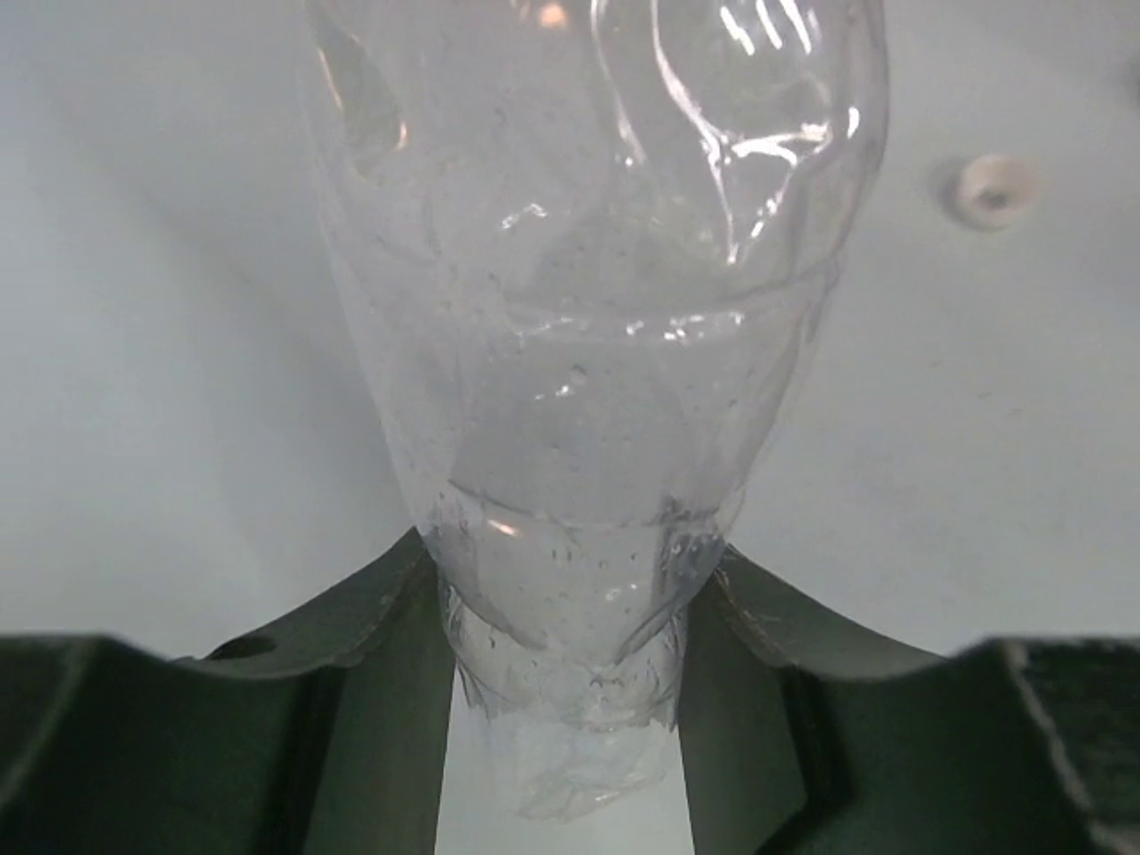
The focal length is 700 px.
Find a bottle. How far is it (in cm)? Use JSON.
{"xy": [679, 241], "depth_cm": 29.6}
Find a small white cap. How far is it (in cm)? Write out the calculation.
Position in the image: (1000, 187)
Edges: (955, 192), (1039, 192)
Size in pixels = 1039 - 955 = 84 px
Physical size ≈ 3.6 cm
Distance = focal length × physical size / size in pixels = 700 × 3.6 / 84 = 30.0 cm
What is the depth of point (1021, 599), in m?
0.244
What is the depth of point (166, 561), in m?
0.278
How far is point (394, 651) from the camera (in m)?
0.086
